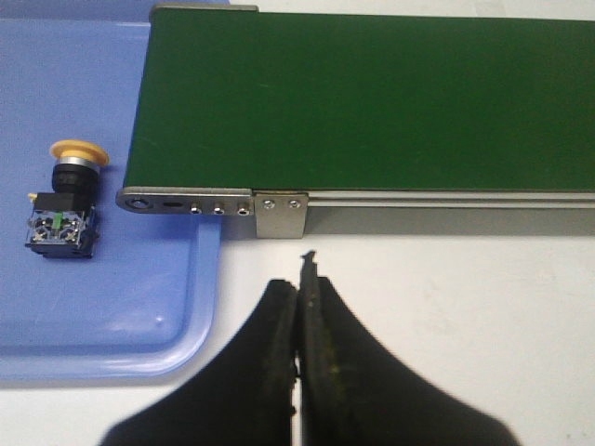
Please tell me the depth of the spot at 217,133 as seen from the camera. (in m) Round it. -> 0.28
How far is the spot at 575,141 away from the spot at 109,121? (in m) Round it. -> 0.33
The spot at 109,121 is how far from the camera? (in m) Round it. -> 0.36
Find the distance between the spot at 150,220 and the camera. (in m) Round it. -> 0.33
Work out how far the spot at 209,104 is from the camera's viewpoint. (in m) Round it. -> 0.29
Please report the distance between the lens and the spot at 246,286. (in m) Round it. -> 0.32
What distance is the spot at 575,141 from the camera at? (in m) Round it. -> 0.29
How far does the camera sit from the spot at 571,318? (in m) Round it. -> 0.33
